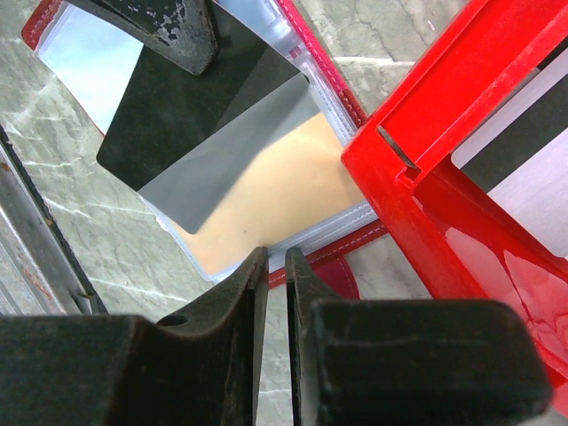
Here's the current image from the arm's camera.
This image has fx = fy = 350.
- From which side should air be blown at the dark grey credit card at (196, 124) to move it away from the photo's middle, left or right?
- right
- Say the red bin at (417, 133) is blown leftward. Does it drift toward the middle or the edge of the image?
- the middle
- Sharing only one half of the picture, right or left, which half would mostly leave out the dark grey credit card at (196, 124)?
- right
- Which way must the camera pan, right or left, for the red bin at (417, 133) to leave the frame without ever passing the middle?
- left
